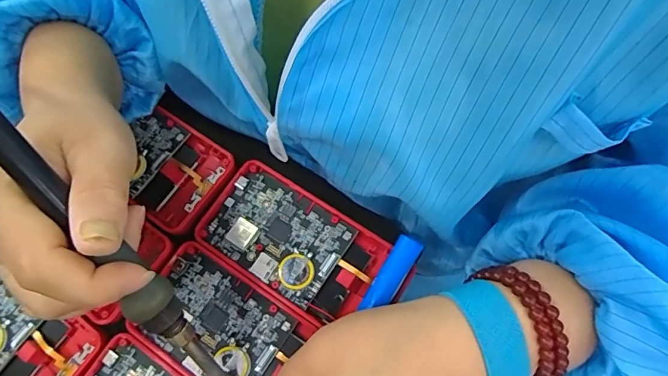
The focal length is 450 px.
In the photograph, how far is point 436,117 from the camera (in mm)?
185

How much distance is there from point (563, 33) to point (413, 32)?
50 mm

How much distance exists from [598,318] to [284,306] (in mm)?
153

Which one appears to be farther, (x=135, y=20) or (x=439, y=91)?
(x=135, y=20)

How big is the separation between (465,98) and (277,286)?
0.146 metres

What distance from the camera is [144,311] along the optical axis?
19.0cm

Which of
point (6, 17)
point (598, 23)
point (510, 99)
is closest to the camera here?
point (598, 23)

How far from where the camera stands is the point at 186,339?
208mm

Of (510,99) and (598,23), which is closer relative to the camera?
(598,23)

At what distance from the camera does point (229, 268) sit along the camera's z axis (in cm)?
26.3

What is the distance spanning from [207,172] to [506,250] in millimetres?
182

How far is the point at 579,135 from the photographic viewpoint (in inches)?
7.13

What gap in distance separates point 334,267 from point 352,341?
72 millimetres

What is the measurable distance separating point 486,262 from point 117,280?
0.180m

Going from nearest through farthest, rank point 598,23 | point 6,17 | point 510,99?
point 598,23, point 510,99, point 6,17

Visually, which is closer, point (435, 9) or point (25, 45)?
point (435, 9)

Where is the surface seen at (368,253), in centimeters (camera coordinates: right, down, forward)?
(2.0, 3.9, 26.8)

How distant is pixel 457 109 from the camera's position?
184 millimetres

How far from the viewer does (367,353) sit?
0.611 ft

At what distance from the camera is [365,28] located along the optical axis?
0.570 feet

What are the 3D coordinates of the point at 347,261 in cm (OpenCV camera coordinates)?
(0.7, 4.4, 26.7)

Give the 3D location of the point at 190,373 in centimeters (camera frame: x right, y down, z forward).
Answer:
(-8.0, 10.3, 24.1)

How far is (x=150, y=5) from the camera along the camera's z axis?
0.757 ft
